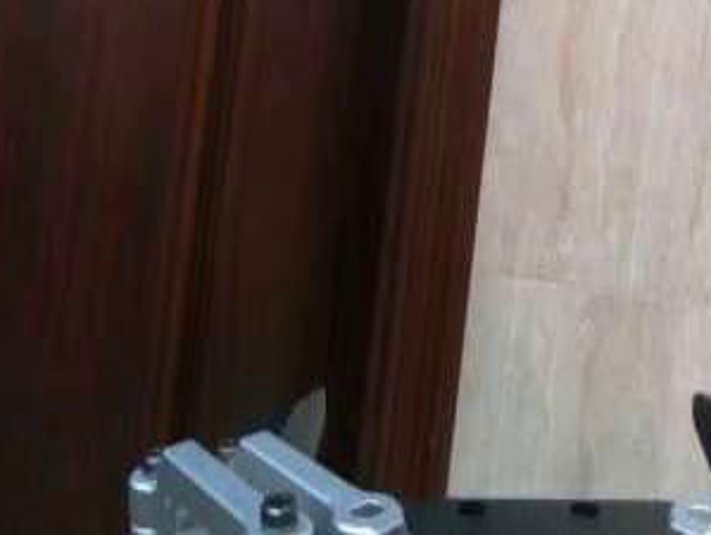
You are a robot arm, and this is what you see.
1. What's the length of the vector from the surface at (x=464, y=384) to the surface at (x=357, y=317)? In cm, please. Answer in a sentence.
distance from the surface at (x=464, y=384) to the surface at (x=357, y=317) is roughly 9.9 cm
2. Along the viewing direction, how far away is the surface at (x=464, y=384)? In cm, please. Answer in a sentence.
The photo places the surface at (x=464, y=384) at a depth of 65.0 cm.
3. How far from the camera would you say the surface at (x=127, y=58) is? In cm, please. Answer in a sentence.
The distance from the camera to the surface at (x=127, y=58) comes out to 65.2 cm.
4. What's the z-distance of the surface at (x=143, y=155) from the camera? In cm, please. Answer in a sentence.
The distance from the camera to the surface at (x=143, y=155) is 66.4 cm.
5. Range to the surface at (x=110, y=172)? In cm, please. Answer in a sentence.
Seen from the camera, the surface at (x=110, y=172) lies at a depth of 66.0 cm.
